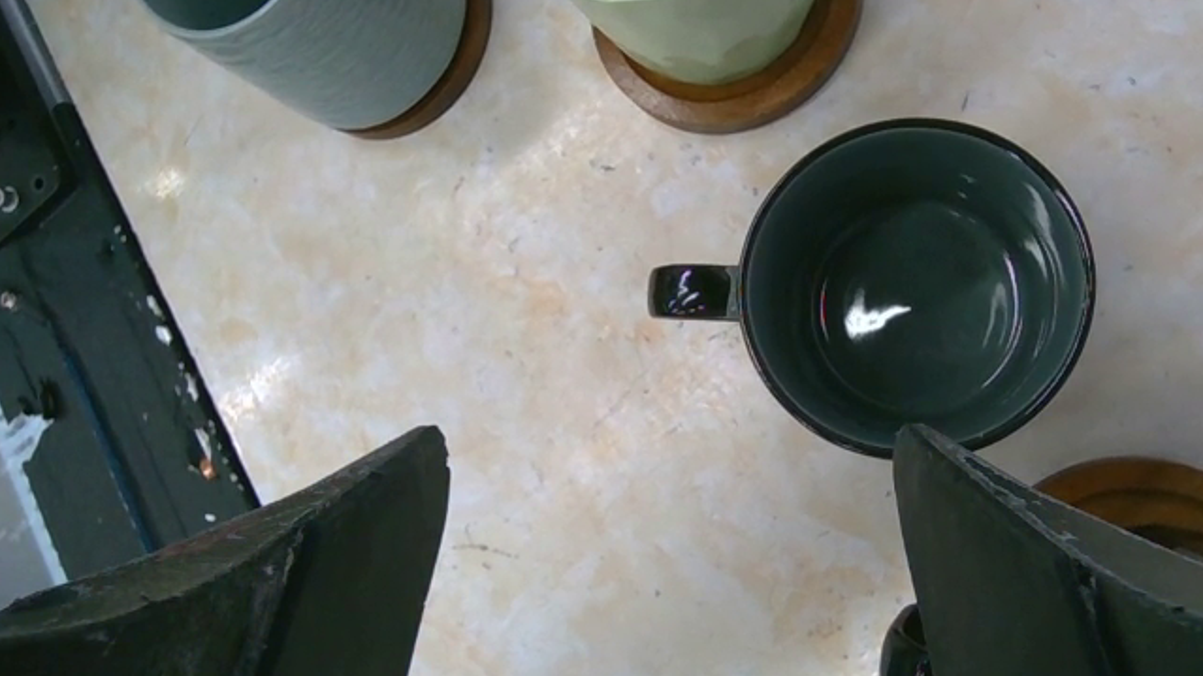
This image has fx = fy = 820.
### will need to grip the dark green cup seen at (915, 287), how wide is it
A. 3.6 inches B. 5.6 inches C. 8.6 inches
A. 3.6 inches

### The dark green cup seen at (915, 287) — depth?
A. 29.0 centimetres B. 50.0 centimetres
A. 29.0 centimetres

